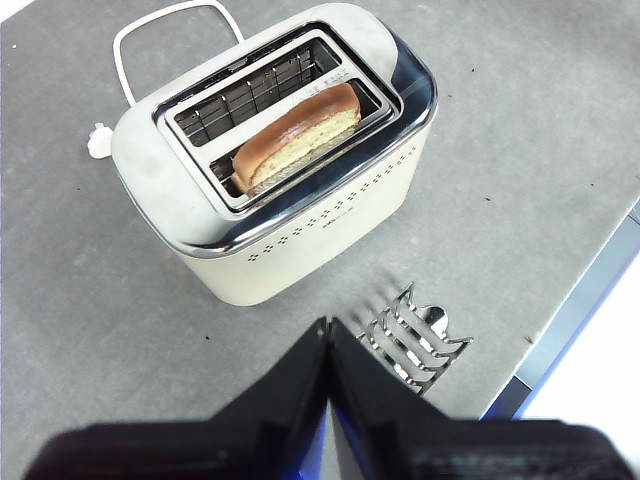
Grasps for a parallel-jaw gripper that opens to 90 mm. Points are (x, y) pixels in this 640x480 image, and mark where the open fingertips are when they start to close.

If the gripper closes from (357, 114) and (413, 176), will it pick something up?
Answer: No

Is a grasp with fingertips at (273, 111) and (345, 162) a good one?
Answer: Yes

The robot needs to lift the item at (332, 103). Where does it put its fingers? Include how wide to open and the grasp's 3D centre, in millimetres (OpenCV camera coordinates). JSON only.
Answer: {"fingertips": [[277, 112], [323, 172]], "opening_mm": 61, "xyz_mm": [-20, -72, 328]}

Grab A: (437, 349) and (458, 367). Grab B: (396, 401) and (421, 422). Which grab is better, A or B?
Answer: A

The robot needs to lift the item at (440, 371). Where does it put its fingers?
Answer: [[425, 354], [452, 376]]

